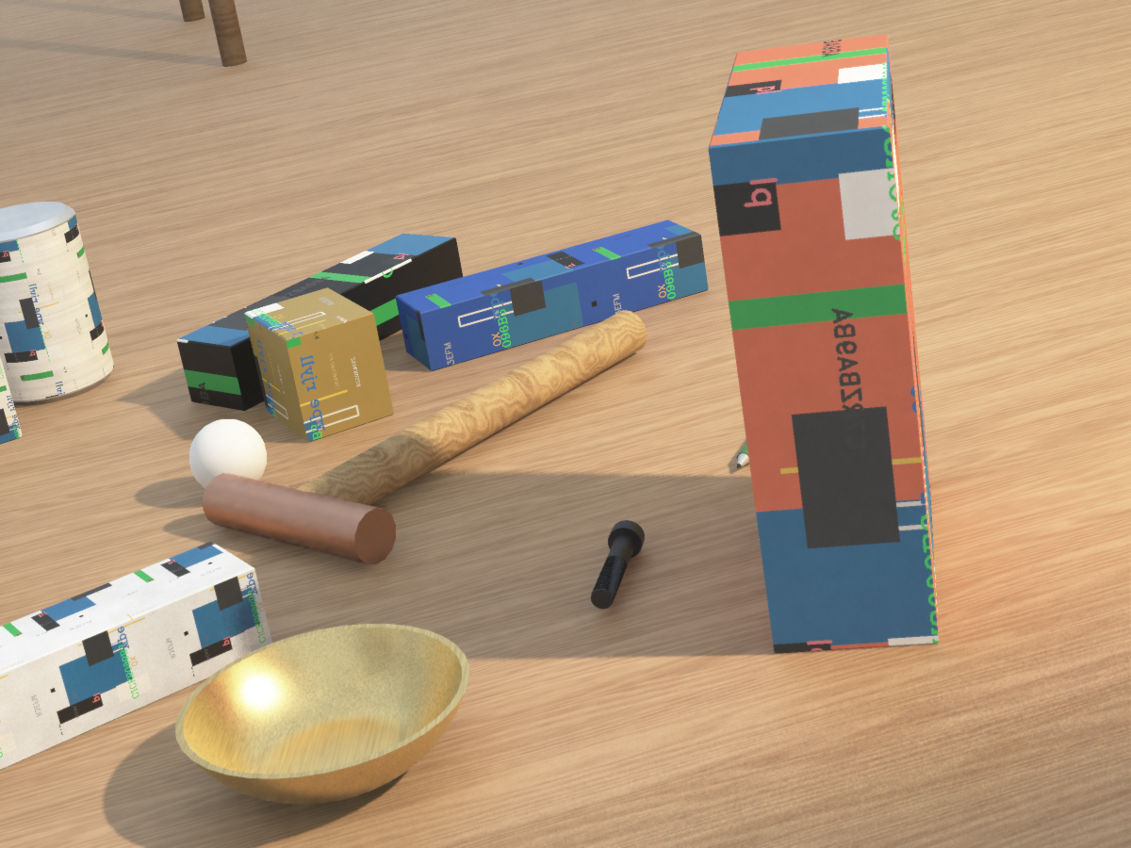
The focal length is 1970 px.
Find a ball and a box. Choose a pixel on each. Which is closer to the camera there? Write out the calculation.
Ball: at (227, 451), depth ≈ 100.2 cm
Box: at (827, 344), depth ≈ 72.9 cm
Comparison: 72.9 < 100.2
Answer: box
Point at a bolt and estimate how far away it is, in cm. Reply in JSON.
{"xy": [616, 561], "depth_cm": 85.7}
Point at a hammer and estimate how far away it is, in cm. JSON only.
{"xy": [411, 453], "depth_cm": 99.0}
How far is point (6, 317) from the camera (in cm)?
118.5
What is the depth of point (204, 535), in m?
0.98
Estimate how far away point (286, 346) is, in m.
1.06
